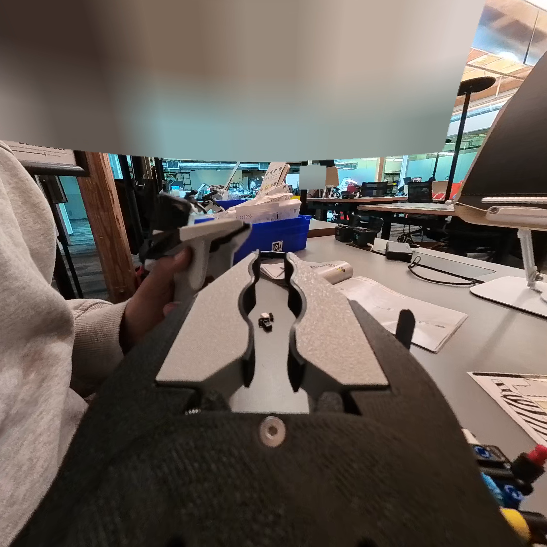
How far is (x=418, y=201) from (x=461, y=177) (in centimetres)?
182.2

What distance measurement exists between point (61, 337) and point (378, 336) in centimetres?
25.6

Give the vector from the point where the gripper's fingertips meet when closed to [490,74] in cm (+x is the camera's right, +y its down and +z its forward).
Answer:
(411.3, -376.3, 419.8)

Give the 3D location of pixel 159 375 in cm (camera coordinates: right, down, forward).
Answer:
(-3.2, 2.9, 6.5)

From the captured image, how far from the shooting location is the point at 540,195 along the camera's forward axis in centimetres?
30.8

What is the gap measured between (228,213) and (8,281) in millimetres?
455

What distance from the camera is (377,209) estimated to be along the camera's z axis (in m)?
2.141

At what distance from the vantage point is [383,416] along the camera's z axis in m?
0.057

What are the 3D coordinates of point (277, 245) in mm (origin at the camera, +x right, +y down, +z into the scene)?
(11, -77, 636)

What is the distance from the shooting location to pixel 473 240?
5.492 feet

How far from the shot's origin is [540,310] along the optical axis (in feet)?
1.082

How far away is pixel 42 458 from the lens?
0.122 metres

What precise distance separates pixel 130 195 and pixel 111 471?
920 millimetres

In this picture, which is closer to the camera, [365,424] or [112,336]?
[365,424]

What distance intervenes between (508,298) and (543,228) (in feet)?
0.398

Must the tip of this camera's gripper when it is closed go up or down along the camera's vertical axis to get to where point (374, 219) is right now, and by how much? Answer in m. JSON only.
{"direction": "up", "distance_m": 0.164}

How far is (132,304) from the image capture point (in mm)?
243

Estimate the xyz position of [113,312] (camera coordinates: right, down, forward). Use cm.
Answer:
(-17.3, 4.2, 24.9)

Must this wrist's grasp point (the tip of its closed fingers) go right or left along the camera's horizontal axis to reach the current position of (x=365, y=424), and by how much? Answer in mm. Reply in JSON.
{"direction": "right", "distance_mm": 21}

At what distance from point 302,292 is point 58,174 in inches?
26.57

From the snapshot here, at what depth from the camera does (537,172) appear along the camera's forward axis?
1.040 feet

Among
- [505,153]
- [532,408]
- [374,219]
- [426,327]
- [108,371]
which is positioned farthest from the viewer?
[374,219]

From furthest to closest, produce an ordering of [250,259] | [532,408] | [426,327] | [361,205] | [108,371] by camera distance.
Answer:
[361,205], [426,327], [108,371], [532,408], [250,259]

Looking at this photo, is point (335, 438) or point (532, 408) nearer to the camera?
point (335, 438)

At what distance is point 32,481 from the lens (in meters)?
0.114

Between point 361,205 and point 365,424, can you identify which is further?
point 361,205

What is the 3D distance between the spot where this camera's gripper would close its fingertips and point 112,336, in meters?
0.207
